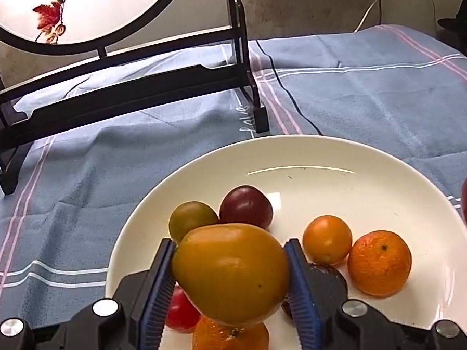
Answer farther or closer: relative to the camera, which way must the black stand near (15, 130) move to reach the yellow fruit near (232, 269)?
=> closer
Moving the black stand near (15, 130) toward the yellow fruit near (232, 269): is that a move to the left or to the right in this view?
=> right
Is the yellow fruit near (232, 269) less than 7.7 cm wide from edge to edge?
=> yes
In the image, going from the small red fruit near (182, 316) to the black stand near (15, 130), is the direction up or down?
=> up
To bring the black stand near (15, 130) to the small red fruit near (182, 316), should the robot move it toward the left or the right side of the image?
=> right
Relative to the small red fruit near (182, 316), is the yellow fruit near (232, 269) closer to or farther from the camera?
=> closer
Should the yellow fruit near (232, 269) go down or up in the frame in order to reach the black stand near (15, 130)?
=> up
